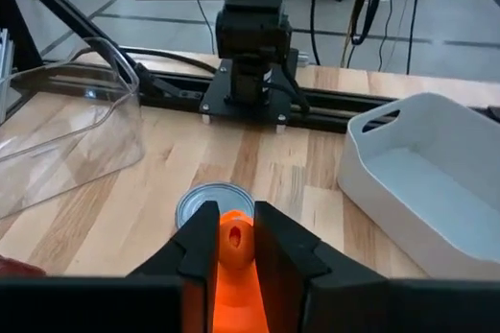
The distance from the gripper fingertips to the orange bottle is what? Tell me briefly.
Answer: Estimated at 30mm.
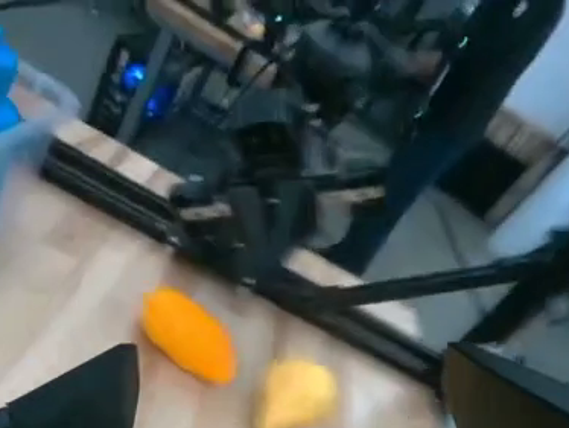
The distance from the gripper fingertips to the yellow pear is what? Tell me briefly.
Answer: Estimated at 383mm.
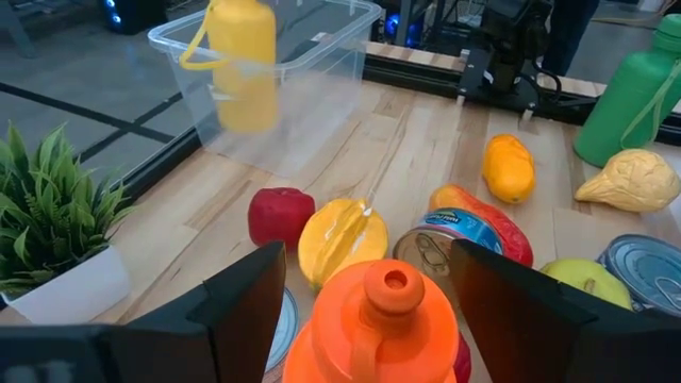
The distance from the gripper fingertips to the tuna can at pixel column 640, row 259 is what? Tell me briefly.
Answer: Estimated at 338mm.
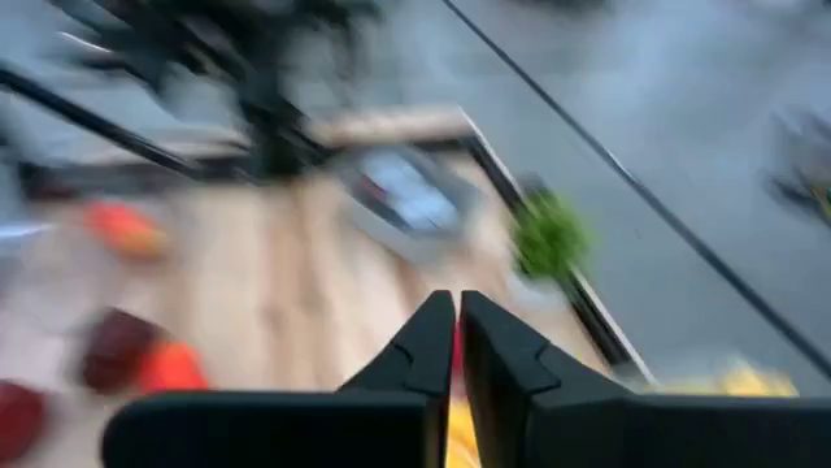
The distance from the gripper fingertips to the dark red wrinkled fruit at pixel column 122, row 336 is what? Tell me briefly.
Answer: Estimated at 450mm.
